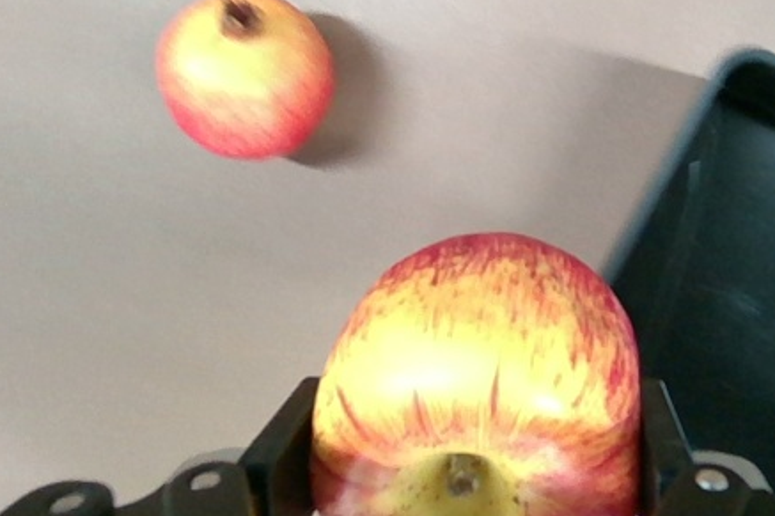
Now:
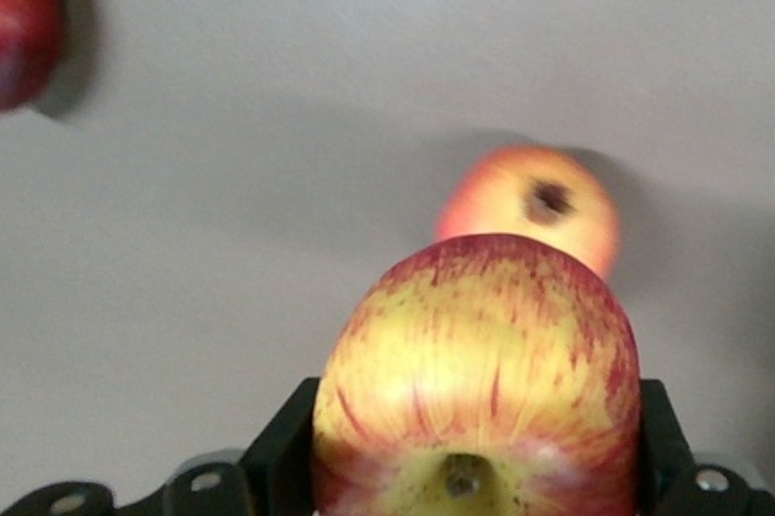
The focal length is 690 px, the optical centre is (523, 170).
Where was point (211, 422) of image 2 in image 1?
out of view
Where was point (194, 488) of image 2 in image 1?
on the gripper
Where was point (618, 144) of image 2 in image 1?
[351, 8]
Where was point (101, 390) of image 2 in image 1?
out of view
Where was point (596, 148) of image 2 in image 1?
[333, 12]
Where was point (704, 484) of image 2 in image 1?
on the gripper
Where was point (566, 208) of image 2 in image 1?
[252, 25]
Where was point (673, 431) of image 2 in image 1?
on the gripper
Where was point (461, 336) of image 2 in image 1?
moved
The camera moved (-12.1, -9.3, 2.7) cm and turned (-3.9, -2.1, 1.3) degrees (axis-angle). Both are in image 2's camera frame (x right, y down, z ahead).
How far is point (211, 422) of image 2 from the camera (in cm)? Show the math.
Match in image 1: out of view, so can't triangulate
Estimated depth ≈ 39.6 cm
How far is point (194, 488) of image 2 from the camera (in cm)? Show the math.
Match in image 1: it moves with the camera, so can't triangulate
Estimated depth ≈ 10.9 cm
